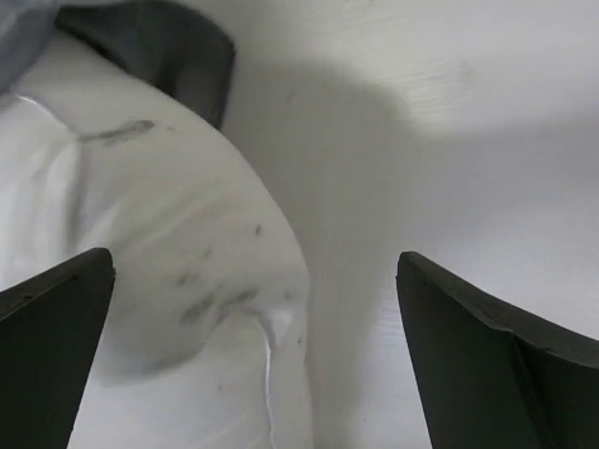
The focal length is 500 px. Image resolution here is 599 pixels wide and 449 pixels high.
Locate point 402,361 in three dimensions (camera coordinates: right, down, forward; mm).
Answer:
(72, 97, 362)

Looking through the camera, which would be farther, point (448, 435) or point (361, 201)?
point (361, 201)

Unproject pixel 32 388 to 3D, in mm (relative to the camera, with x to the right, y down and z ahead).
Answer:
(-55, 34, 100)

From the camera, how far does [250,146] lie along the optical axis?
14.43 inches

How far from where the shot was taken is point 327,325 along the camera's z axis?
1.246ft

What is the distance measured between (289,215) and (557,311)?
7.21 inches

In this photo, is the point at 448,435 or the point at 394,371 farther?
the point at 394,371

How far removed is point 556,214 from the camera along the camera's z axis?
294 millimetres

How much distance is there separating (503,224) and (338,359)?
158 millimetres

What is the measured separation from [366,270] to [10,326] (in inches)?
11.12

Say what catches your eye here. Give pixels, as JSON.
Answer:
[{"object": "exposed pillow", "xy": [147, 277]}]

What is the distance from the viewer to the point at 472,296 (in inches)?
4.25

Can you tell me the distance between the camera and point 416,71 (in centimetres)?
30.5

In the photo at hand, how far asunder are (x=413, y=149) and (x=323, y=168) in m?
0.063

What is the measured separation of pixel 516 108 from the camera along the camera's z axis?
28.8 cm

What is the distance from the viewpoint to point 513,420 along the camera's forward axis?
8.2cm

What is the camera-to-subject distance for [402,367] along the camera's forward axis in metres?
0.363

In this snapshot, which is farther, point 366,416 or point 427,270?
point 366,416
